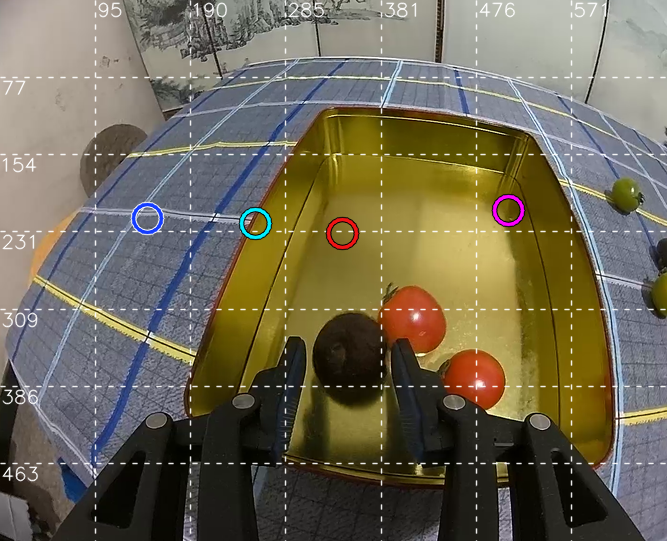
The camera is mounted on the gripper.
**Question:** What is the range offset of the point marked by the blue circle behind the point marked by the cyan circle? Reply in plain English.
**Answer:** Approximately 9.5 cm.

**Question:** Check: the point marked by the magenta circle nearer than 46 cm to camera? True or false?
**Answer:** true

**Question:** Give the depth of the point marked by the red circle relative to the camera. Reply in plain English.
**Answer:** 19.8 cm.

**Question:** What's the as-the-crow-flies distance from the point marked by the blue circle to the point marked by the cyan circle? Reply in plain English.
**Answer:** It comes to 17.1 cm.

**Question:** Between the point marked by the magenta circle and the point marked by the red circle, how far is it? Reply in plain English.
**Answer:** Roughly 13.3 cm in a straight line.

